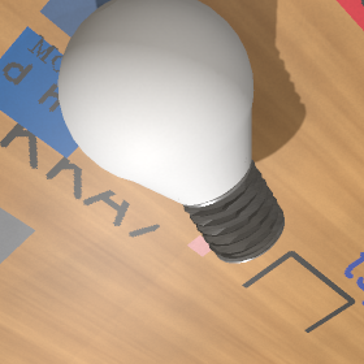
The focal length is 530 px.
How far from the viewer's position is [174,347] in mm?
243

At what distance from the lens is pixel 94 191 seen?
0.644 feet

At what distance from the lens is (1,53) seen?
6.61 inches

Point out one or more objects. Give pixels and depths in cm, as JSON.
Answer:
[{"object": "bulb", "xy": [172, 113], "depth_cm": 11.9}]

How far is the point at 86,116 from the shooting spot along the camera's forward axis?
0.409 feet

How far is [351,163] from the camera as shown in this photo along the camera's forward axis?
0.18m

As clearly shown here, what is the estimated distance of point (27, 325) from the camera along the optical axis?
9.45 inches

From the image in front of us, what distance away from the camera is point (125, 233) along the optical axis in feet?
0.68
